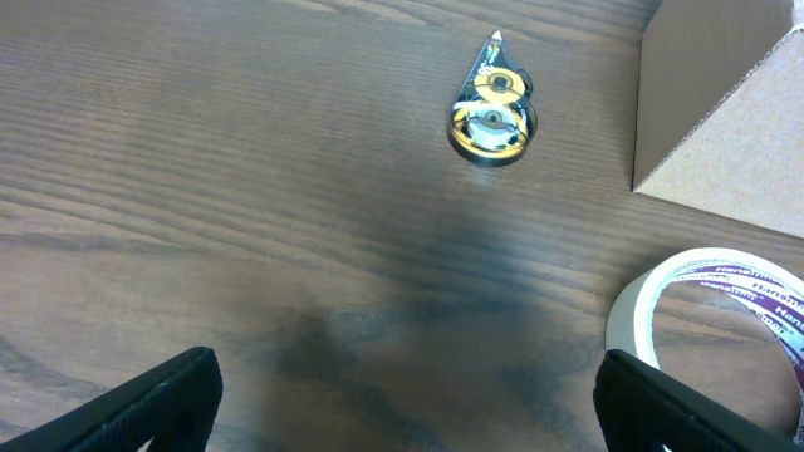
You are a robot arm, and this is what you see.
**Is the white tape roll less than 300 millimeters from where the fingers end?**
Yes.

